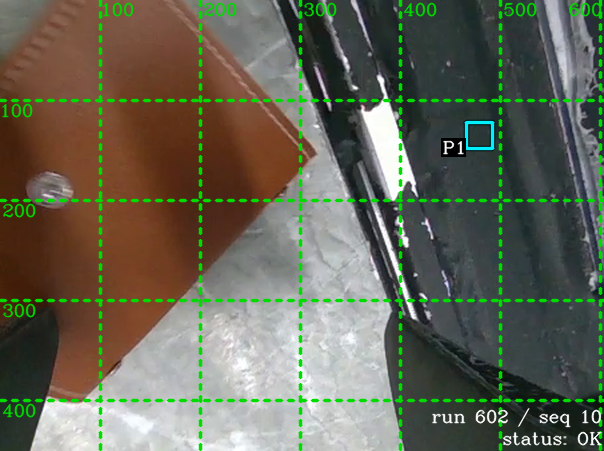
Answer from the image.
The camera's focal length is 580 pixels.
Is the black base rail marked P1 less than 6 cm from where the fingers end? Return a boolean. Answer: False
